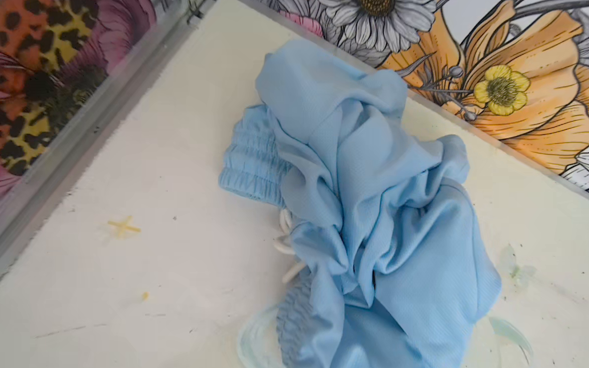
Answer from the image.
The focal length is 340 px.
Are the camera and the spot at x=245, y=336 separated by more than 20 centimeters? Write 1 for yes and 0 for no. 1
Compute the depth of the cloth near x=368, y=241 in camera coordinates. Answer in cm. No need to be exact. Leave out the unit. 23
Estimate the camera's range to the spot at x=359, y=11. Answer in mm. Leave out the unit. 370
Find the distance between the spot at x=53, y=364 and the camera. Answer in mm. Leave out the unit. 252
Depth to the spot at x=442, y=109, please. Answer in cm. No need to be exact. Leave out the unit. 40
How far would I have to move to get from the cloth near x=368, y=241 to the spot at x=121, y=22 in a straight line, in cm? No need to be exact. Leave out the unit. 32
